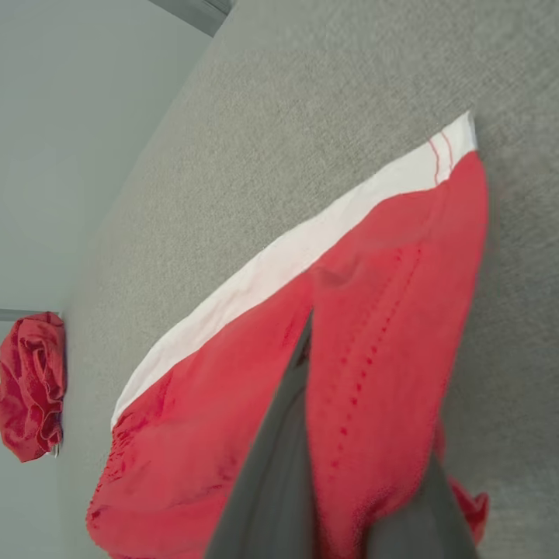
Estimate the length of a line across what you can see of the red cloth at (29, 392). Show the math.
Real span ≈ 20.0 cm
Edge pixels: (23, 461), (37, 314)
Apparent span = √((37 - 23)² + (461 - 314)²) = 148 px
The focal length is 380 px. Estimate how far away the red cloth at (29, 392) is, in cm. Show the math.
Depth = focal length · real span / apparent span = 380 · 20.0 / 148 = 51.4 cm
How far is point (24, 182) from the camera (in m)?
0.712
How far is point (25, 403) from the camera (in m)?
0.539
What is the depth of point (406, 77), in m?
0.162
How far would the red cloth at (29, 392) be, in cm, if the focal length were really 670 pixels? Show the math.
Depth = focal length · real span / apparent span = 670 · 20.0 / 148 = 90.5 cm
